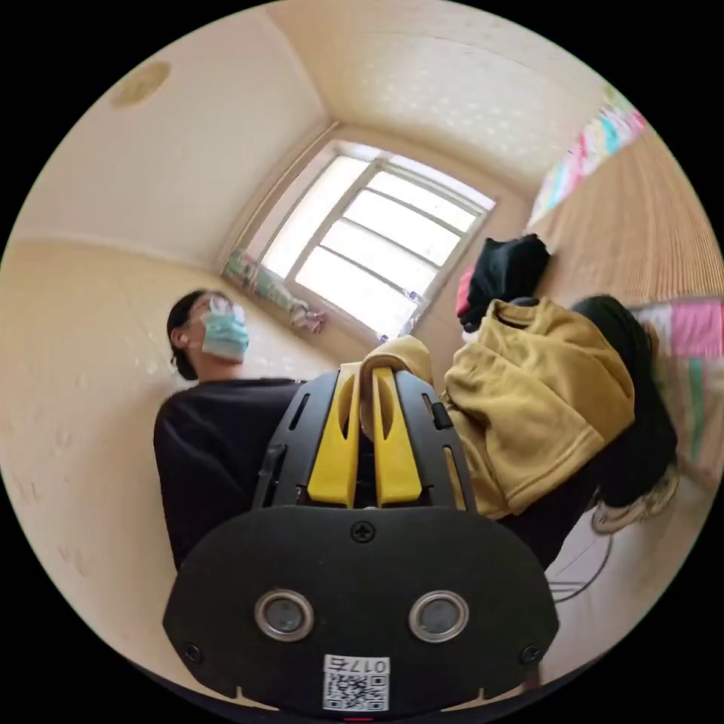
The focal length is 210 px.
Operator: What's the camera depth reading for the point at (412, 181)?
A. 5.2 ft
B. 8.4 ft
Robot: A. 5.2 ft
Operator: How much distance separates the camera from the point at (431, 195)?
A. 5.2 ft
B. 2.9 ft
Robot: A. 5.2 ft
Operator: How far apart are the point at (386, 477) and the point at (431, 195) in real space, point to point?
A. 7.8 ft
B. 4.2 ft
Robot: A. 7.8 ft
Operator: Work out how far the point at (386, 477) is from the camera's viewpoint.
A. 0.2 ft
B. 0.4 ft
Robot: A. 0.2 ft
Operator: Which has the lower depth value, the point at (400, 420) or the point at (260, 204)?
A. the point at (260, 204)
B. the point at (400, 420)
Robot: B. the point at (400, 420)
